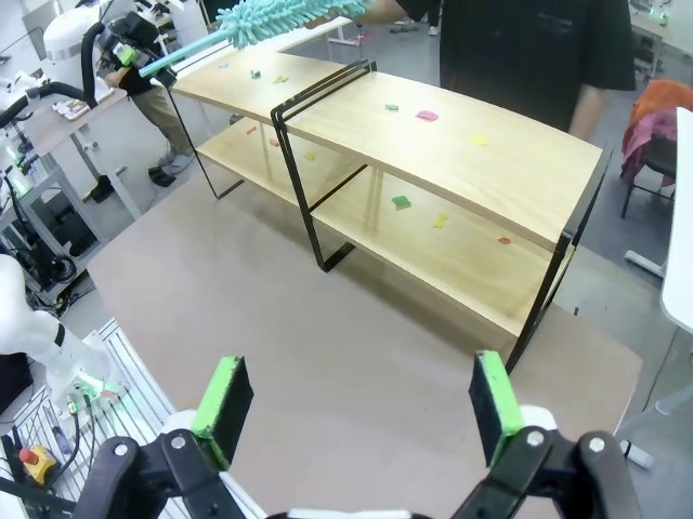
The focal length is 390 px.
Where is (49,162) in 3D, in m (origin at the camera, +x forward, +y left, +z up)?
(1.716, 1.693, 0.605)

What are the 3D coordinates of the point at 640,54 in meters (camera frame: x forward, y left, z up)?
(2.864, -3.152, 2.299)

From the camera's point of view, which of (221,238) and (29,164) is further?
(29,164)

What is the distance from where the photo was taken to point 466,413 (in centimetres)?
56.6

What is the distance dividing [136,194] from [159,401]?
2198 mm

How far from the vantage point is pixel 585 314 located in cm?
150.9

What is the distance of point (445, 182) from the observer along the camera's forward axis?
1.300 feet

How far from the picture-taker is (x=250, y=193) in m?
0.97

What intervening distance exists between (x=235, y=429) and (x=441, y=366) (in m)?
0.55

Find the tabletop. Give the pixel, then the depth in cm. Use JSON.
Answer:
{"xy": [325, 346], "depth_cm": 67.9}

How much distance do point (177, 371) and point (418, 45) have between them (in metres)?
3.85

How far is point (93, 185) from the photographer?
8.682 feet

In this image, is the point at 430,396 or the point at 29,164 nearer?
the point at 430,396

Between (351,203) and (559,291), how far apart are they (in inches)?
53.73

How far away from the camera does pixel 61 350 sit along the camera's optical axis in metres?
0.71

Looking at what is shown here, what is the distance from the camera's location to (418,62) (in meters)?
3.18

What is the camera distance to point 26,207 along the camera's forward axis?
1.56 metres

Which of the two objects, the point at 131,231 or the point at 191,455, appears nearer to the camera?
the point at 191,455
